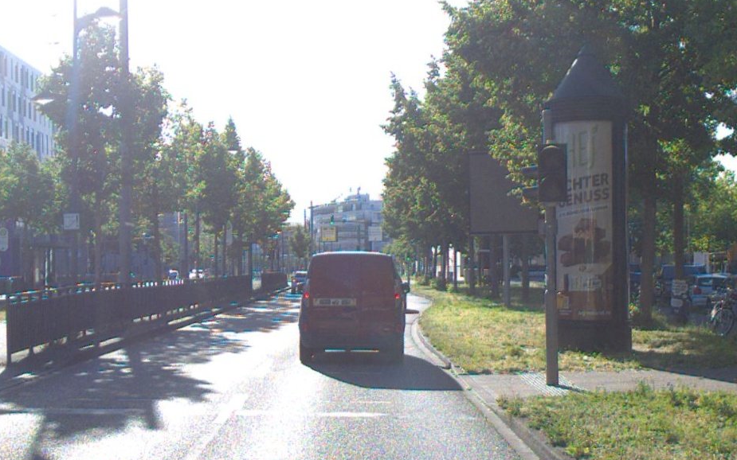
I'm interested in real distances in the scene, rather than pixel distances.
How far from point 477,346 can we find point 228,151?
35744 mm

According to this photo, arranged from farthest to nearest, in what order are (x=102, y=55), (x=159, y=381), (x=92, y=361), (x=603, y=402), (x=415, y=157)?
(x=415, y=157) > (x=102, y=55) > (x=92, y=361) > (x=159, y=381) > (x=603, y=402)

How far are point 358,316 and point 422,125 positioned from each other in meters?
39.0

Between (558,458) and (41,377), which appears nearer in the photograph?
(558,458)

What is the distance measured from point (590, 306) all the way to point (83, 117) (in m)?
12.9

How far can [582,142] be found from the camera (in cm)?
2308

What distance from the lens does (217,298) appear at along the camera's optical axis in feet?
166

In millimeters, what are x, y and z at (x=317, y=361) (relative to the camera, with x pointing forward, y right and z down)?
(22591, -898, 2207)

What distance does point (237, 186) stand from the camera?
49.1 m

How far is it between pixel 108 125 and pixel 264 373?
34.5 ft

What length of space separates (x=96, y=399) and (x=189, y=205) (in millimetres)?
25128

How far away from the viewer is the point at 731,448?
32.8 feet

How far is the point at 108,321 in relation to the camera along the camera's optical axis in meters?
27.3

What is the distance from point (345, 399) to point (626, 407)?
156 inches

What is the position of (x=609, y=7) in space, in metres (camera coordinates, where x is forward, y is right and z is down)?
(26.76, 5.00, -4.40)

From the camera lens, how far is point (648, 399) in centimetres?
1420

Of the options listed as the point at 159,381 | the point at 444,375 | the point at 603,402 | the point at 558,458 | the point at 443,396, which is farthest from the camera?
the point at 444,375

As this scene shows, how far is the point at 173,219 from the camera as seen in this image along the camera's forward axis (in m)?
39.7

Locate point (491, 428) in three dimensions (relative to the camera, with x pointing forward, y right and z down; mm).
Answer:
(13148, 1268, 1948)

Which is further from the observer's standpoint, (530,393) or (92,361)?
(92,361)

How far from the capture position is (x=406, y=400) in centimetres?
1595

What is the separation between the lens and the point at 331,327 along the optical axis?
20340 mm

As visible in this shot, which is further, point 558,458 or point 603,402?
point 603,402
